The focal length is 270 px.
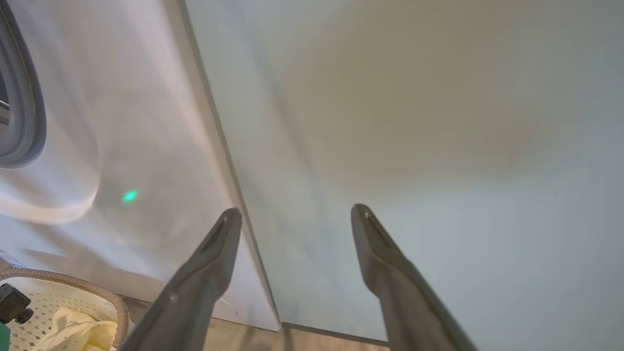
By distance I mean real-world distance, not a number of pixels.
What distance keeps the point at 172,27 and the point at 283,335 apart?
1.385 feet

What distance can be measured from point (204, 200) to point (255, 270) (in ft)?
0.309

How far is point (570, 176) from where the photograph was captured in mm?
139

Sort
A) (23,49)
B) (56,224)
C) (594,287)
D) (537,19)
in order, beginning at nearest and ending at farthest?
(537,19), (23,49), (594,287), (56,224)

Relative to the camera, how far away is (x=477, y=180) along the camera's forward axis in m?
0.148

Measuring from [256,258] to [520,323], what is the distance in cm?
25.1

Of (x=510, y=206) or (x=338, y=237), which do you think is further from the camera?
(x=338, y=237)

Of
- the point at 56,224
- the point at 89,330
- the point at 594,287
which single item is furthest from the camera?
the point at 89,330

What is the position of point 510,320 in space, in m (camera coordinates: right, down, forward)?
(0.182, 0.133, 0.245)

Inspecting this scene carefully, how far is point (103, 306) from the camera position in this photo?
316 mm

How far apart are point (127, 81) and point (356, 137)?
0.124 m

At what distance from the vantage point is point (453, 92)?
119 millimetres

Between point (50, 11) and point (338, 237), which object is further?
point (338, 237)

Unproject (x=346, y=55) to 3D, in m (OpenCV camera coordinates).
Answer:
(0.014, -0.051, 0.114)

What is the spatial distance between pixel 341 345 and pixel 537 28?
42.4cm

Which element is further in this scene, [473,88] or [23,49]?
[23,49]

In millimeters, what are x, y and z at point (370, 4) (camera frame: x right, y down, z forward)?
(22, -64, 101)

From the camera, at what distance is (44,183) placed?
24.0 centimetres

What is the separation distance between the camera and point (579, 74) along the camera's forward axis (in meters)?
0.107

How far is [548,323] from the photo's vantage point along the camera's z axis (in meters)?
0.242

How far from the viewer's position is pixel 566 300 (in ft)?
0.700

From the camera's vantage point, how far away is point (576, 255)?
17.7 cm

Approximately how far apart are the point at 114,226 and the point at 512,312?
0.367 meters
